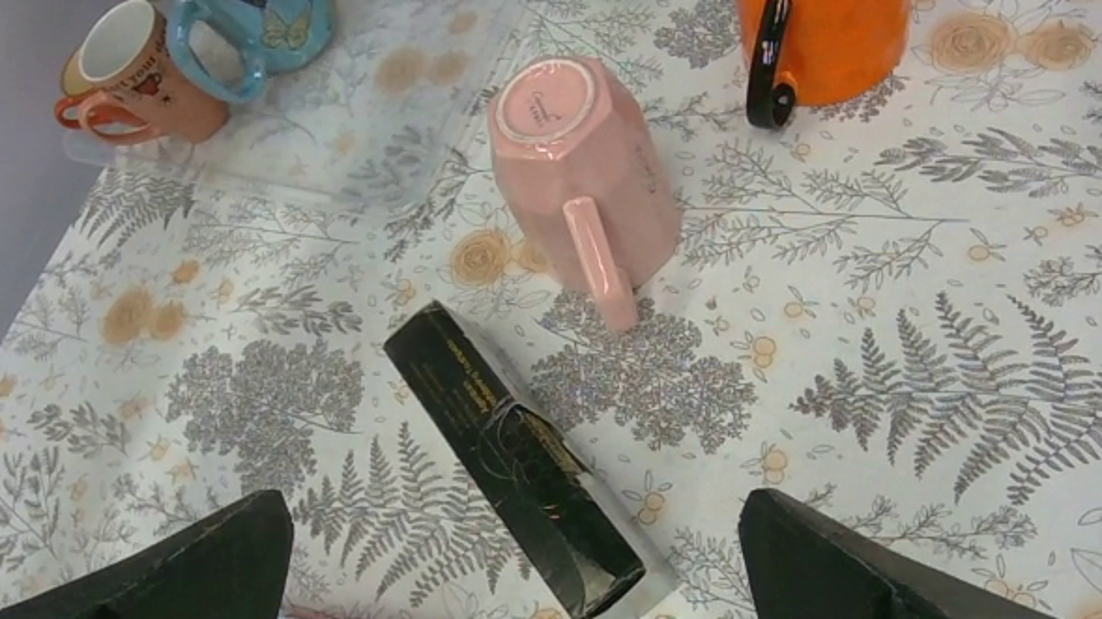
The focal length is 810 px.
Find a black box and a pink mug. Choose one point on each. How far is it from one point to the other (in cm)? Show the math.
Black box: pixel (590, 550), depth ≈ 35.2 cm
Pink mug: pixel (579, 174), depth ≈ 36.5 cm
Gap across the image ≈ 16.7 cm
Depth gap = 36.5 - 35.2 = 1.3 cm
Distance = sqrt(gap across the image^2 + depth gap^2) = sqrt(16.7^2 + 1.3^2) = 16.8 cm
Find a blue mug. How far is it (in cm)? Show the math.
Location: (281, 34)
Opposite edges: (172, 56), (334, 4)
Span in pixels = sqrt((334 - 172)^2 + (56 - 4)^2) = 170 px
Actual span ≈ 12.5 cm
Distance from the camera = focal length * actual span / span in pixels = 810 * 12.5 / 170 = 59.6 cm
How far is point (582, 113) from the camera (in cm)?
35.7
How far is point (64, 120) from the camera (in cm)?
63.3
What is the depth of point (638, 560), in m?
0.343
